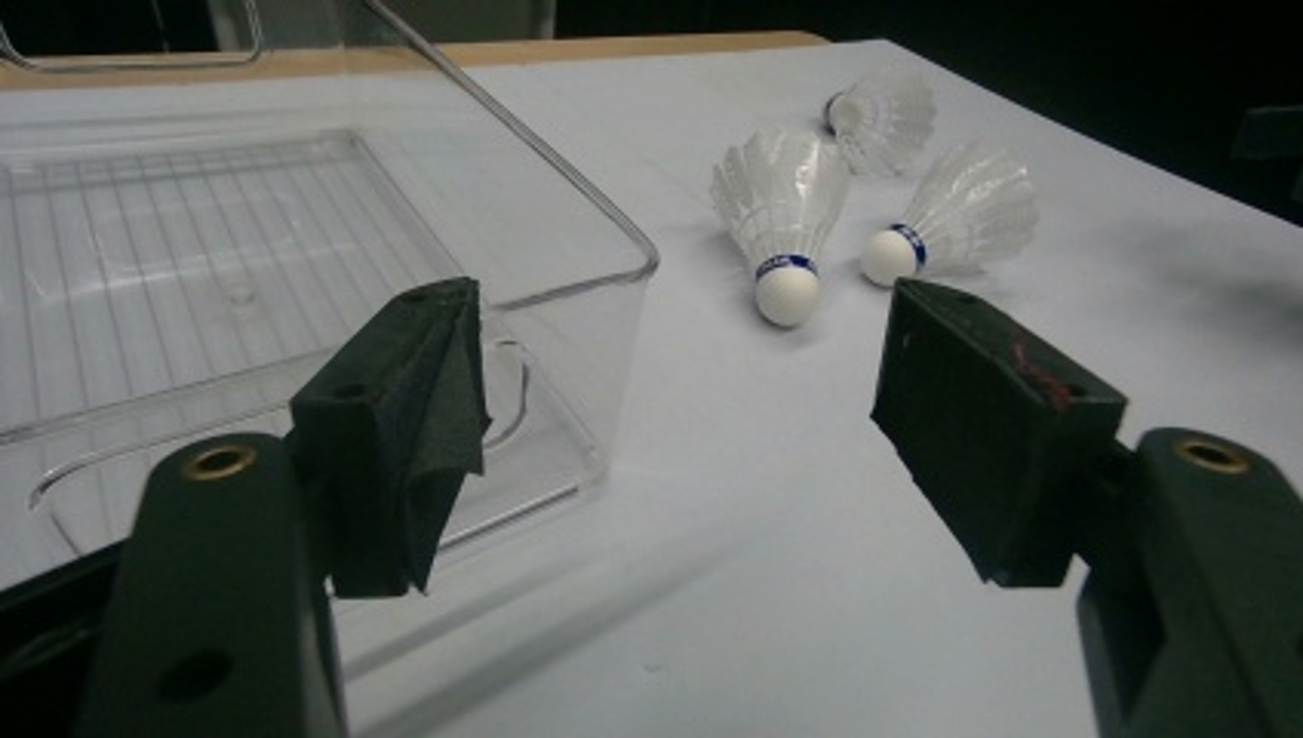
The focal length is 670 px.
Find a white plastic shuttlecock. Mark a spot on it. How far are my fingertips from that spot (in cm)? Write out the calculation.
Where the fingertips would meet: pixel (682, 340), depth ≈ 10.8 cm
White plastic shuttlecock: pixel (779, 186), depth ≈ 27.9 cm
Forward = object depth − fingertip depth = 27.9 − 10.8 = 17.1 cm
Right of the fingertips ≈ 4.8 cm
Down from the fingertips ≈ -7.2 cm
Straight-line distance = √(forward² + right² + down²) = √(17.1² + 4.8² + (-7.2)²) = 19.2 cm
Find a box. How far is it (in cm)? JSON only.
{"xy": [250, 182], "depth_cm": 28.9}
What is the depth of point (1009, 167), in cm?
30.7
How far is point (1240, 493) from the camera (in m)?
0.07
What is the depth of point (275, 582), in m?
0.06
